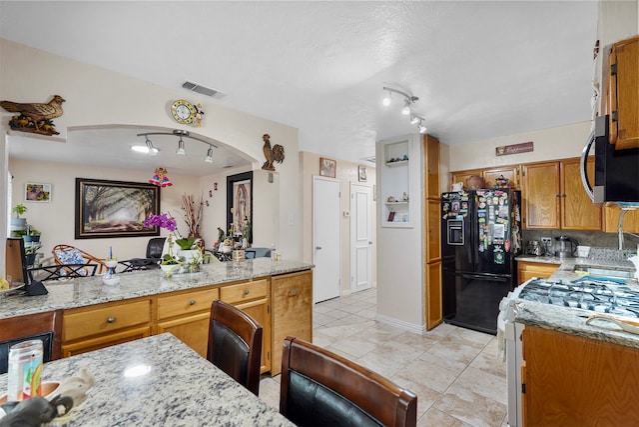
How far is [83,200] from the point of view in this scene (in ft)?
18.0

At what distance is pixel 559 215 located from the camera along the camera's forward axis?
3303 millimetres

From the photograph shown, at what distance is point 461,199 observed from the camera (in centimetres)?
356

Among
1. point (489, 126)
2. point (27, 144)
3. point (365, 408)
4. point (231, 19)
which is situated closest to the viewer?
point (365, 408)

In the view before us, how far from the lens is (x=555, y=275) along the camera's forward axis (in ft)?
7.51

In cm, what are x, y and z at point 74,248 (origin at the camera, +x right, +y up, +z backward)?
(-452, -64, -527)

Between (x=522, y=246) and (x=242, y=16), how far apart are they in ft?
13.0

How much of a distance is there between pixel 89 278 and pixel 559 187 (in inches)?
185

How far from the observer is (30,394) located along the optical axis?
0.68 metres

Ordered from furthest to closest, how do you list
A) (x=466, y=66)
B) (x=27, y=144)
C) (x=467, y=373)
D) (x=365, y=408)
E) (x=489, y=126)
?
(x=27, y=144) > (x=489, y=126) > (x=467, y=373) > (x=466, y=66) > (x=365, y=408)

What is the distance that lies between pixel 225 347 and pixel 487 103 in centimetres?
290

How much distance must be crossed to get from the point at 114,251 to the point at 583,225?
765 cm

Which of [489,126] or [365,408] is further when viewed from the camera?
[489,126]

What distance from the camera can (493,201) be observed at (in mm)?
3334

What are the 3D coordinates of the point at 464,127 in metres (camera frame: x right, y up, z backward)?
(1.67, 0.99, -3.29)

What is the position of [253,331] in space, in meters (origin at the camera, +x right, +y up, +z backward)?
(-0.23, -0.41, -0.99)

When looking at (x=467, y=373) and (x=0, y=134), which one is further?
(x=467, y=373)

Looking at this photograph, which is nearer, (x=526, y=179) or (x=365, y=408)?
(x=365, y=408)

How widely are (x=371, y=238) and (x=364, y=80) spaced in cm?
379

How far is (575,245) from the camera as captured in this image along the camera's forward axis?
3.41 meters

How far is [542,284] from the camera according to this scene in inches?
73.2

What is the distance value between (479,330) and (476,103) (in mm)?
2581

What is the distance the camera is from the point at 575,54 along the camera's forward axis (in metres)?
1.86
